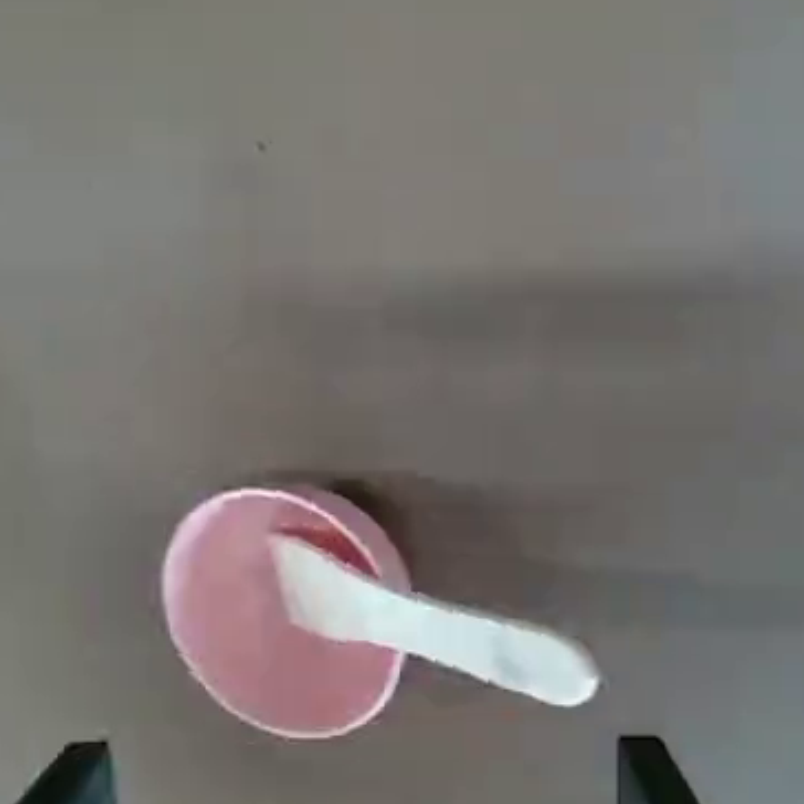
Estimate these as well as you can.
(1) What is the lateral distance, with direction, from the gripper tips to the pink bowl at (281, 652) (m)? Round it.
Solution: left: 0.06
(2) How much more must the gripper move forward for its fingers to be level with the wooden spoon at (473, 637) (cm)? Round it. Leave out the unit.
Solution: 15
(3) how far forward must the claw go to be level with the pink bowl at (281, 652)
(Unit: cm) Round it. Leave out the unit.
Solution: 26
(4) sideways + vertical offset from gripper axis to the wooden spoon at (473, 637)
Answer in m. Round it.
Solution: right: 0.03, down: 0.03
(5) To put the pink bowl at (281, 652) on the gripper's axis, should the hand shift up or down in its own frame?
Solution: down
